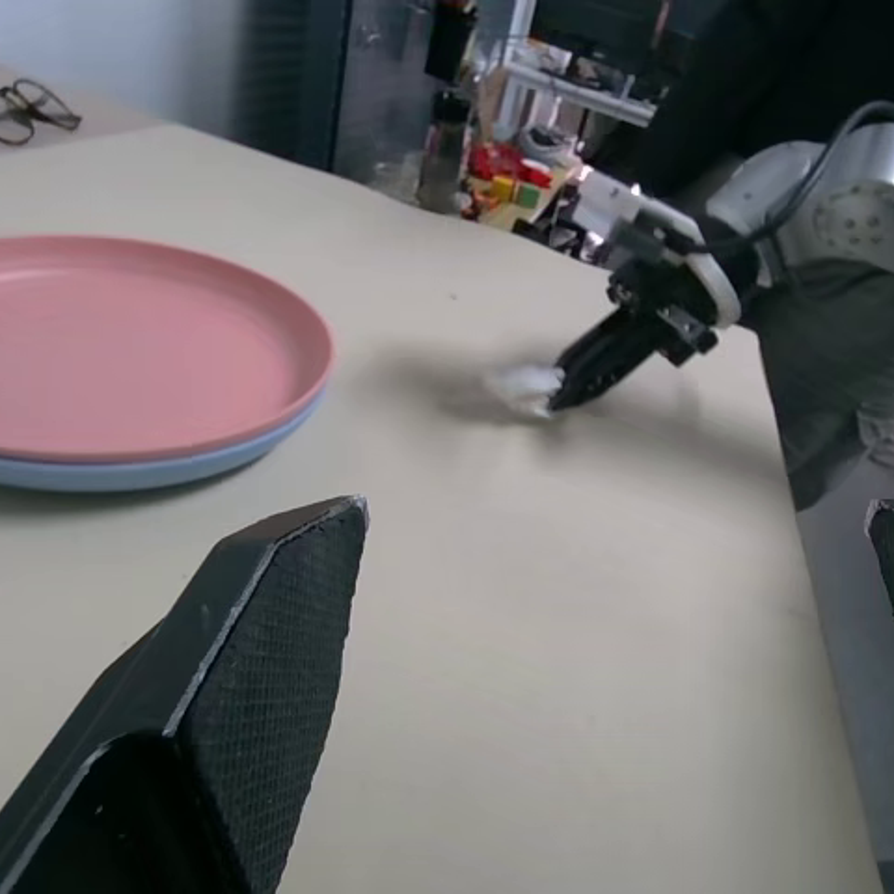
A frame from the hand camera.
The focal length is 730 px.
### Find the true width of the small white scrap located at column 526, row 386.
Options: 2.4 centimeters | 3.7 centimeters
3.7 centimeters

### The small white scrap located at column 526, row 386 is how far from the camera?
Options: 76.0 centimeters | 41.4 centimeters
41.4 centimeters

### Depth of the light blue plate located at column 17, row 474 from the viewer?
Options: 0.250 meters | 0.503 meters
0.250 meters

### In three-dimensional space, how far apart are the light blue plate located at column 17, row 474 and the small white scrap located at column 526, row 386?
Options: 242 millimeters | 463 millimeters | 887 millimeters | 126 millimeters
242 millimeters

